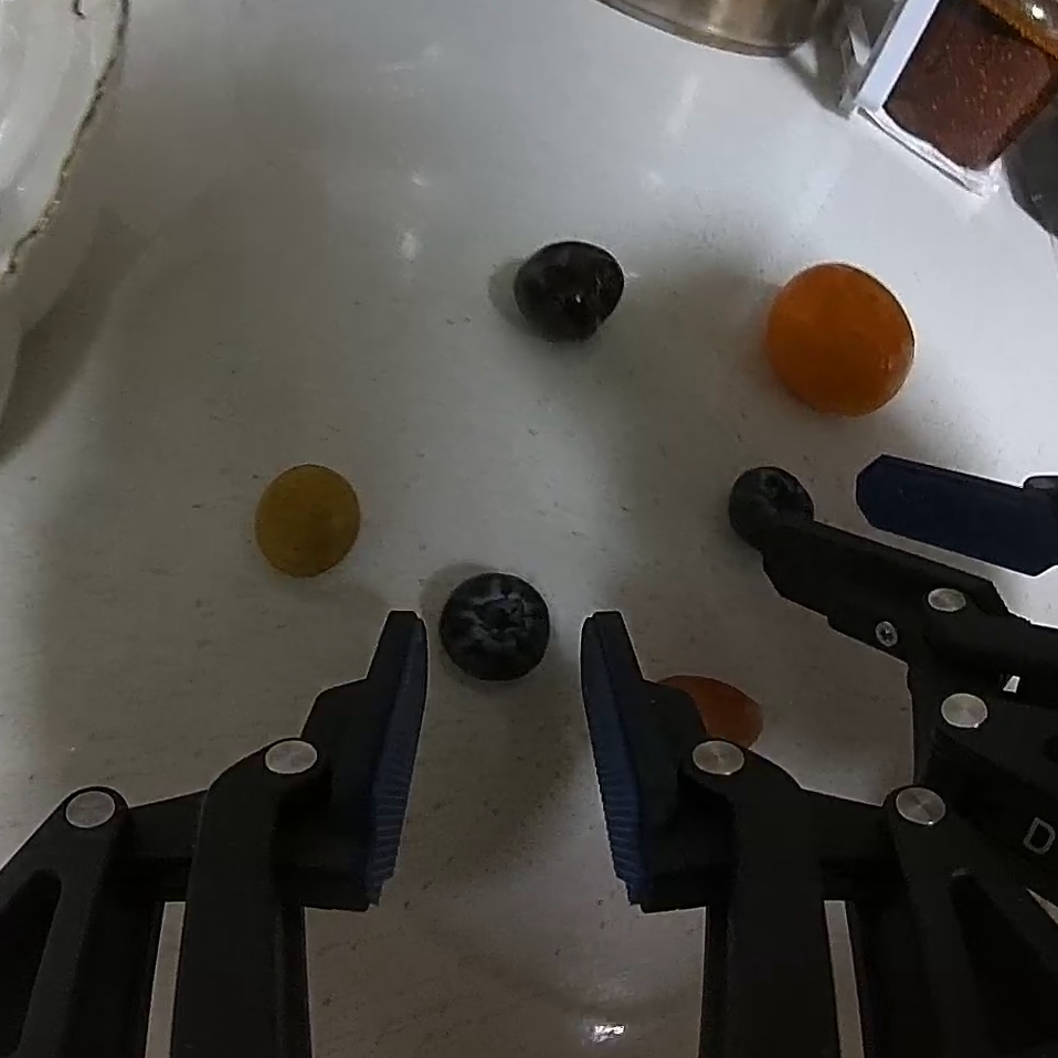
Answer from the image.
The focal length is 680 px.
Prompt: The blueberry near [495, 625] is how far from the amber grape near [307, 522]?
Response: 43 millimeters

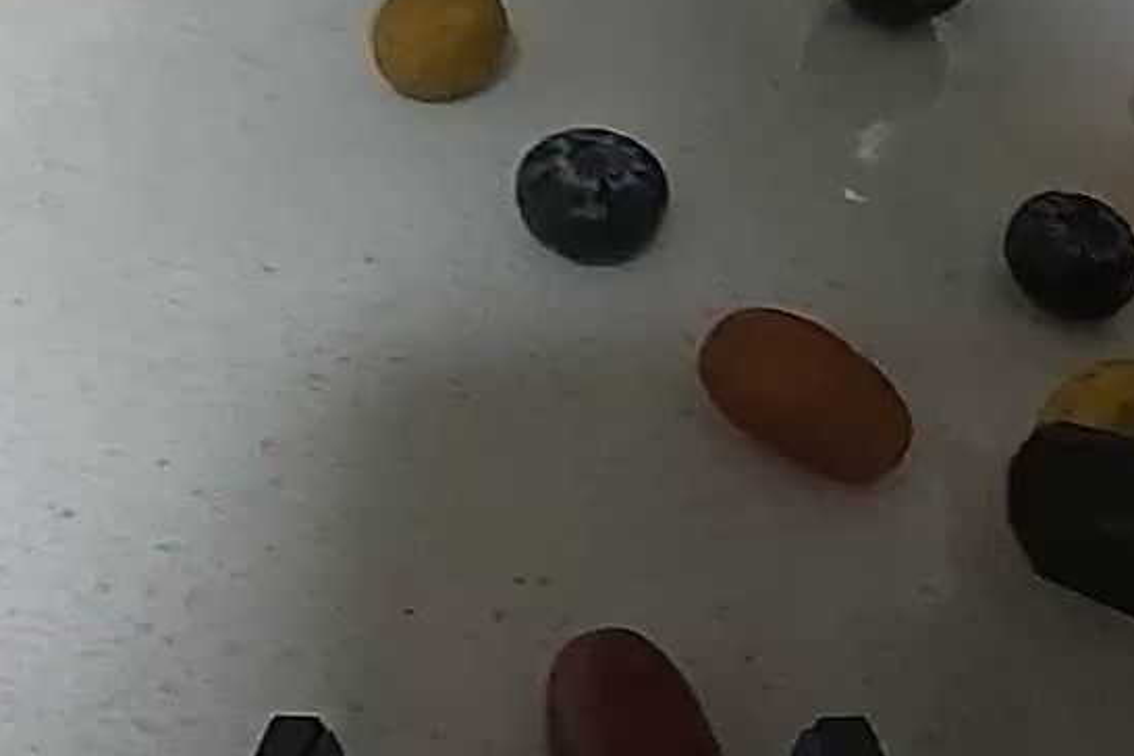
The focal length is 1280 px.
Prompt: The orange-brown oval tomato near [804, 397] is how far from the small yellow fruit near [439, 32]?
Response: 89 millimeters

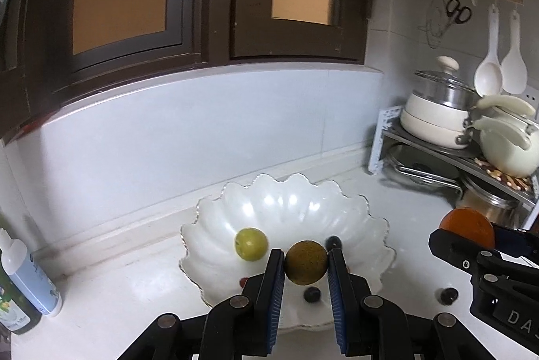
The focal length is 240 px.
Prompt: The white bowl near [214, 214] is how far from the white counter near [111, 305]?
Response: 224 millimeters

